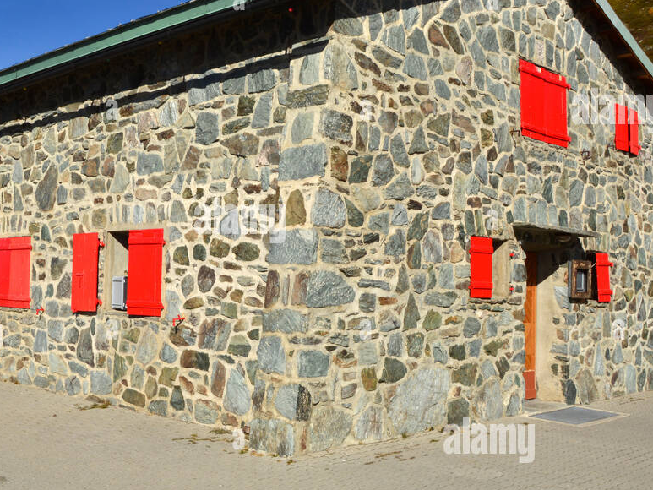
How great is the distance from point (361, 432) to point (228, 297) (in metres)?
1.85

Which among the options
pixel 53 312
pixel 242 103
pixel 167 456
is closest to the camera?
pixel 167 456

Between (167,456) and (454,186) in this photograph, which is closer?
(167,456)

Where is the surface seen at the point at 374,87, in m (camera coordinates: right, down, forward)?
(0.46, -1.54, 7.24)

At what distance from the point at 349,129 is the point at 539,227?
353 centimetres

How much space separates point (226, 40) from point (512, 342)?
499cm

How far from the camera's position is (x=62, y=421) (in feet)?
24.7

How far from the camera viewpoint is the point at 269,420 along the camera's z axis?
258 inches

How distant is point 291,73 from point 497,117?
321cm

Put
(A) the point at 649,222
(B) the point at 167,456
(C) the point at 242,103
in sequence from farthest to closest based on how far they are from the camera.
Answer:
(A) the point at 649,222 > (C) the point at 242,103 > (B) the point at 167,456

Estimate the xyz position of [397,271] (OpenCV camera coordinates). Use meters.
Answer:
(0.70, 0.27, 7.45)

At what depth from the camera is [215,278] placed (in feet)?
24.4

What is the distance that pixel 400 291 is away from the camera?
749 cm

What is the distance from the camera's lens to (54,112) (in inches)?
378

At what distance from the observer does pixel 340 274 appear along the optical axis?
6777mm

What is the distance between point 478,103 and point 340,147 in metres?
2.70

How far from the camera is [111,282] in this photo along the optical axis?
8.72 meters

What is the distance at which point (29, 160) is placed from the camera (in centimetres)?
997

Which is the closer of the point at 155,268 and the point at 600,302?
the point at 155,268

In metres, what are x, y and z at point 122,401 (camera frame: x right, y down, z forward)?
(-2.42, 1.86, 8.36)

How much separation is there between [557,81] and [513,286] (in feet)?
10.1

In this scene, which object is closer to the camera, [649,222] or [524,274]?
[524,274]

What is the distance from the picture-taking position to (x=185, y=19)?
7378 millimetres
